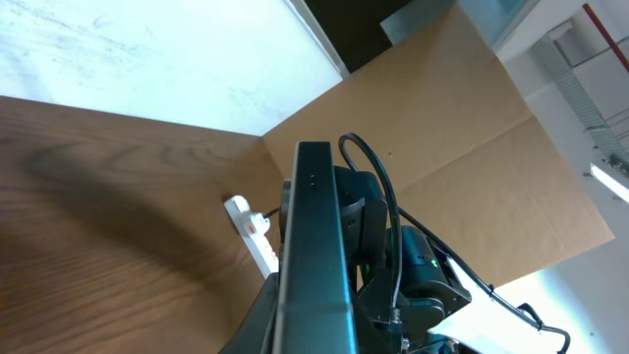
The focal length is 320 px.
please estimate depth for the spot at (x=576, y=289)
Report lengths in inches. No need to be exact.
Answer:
About 120in.
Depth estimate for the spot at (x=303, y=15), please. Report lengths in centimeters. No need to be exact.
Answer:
About 60cm.
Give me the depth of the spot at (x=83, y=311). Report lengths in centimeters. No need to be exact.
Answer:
About 36cm.
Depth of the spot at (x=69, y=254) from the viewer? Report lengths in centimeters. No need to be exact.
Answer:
About 38cm.
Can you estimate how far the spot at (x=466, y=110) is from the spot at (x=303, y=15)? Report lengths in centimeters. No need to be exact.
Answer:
About 60cm.
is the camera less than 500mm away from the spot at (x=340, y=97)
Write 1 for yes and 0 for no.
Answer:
0
